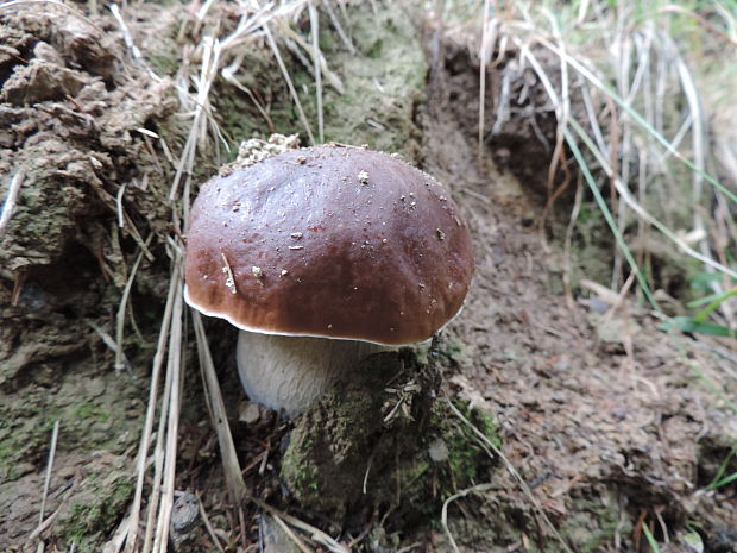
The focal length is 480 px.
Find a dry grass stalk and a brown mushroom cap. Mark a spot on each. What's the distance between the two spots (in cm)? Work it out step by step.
Dry grass stalk: pixel (218, 414), depth ≈ 17.8 cm
Brown mushroom cap: pixel (328, 247), depth ≈ 14.1 cm
Difference in the image plane ≈ 7.4 cm
Depth difference = 17.8 - 14.1 = 3.7 cm
Distance = √(difference in the image plane² + depth difference²) = √(7.4² + 3.7²) = 8.3 cm
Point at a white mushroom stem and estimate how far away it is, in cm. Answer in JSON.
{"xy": [295, 368], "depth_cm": 17.5}
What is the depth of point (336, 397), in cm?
16.8
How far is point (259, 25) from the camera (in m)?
0.223
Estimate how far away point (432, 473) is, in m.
0.179
